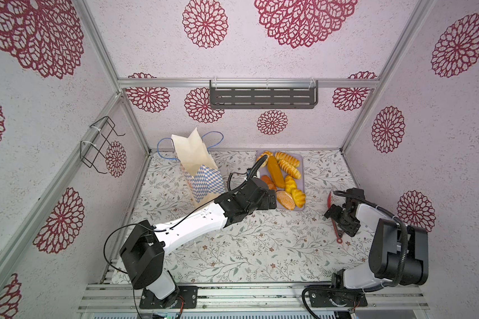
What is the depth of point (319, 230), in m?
0.923
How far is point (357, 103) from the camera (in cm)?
105.9
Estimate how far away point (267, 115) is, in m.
1.119
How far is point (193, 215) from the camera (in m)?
0.516
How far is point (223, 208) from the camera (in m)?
0.559
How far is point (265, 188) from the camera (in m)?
0.605
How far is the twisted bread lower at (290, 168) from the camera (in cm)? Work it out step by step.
Real span ~ 14.8 cm
Edges: (279, 160), (301, 177)
Span in pixels = sqrt((301 - 279)**2 + (177 - 160)**2) = 28 px
Focal length ~ 210 px
Depth = focal length * real span / span in pixels = 210 * 14.8 / 28 = 111.0 cm
